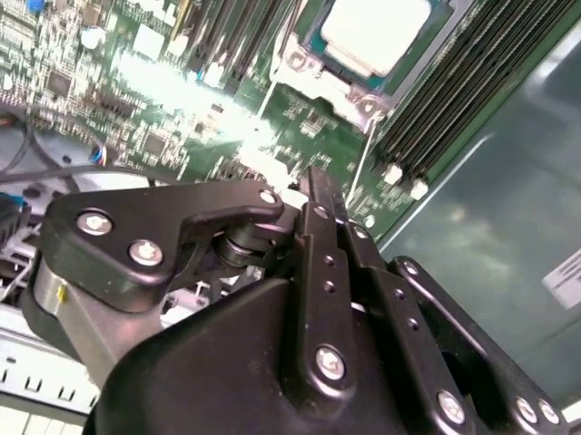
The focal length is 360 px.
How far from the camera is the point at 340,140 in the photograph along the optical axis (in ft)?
0.72

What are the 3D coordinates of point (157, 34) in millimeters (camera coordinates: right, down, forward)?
(-69, -95, 187)

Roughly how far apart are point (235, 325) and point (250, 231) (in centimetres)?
4.3

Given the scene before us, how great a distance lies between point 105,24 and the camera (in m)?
0.18

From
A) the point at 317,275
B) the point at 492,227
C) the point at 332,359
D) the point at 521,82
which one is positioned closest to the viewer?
the point at 332,359

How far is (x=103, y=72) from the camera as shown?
197mm

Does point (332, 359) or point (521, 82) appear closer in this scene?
point (332, 359)

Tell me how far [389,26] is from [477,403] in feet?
0.55

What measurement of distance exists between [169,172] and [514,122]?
205 millimetres

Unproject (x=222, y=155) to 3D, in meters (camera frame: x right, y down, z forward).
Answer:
(-0.041, -0.037, 0.224)

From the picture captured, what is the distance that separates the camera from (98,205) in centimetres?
7.8

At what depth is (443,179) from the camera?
0.749ft

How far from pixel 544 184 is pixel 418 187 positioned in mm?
67

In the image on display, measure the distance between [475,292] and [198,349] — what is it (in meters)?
0.15

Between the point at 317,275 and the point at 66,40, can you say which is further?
the point at 66,40

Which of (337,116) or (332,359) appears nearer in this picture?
(332,359)

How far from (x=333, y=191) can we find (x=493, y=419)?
0.10 metres

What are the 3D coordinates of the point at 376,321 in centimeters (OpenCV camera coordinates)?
(2.2, 2.7, 9.2)

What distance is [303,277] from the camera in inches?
3.40

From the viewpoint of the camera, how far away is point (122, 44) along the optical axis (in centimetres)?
18.9

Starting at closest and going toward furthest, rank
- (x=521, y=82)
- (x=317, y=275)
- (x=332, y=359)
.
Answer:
(x=332, y=359), (x=317, y=275), (x=521, y=82)

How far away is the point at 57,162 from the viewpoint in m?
0.22

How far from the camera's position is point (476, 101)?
0.671 ft
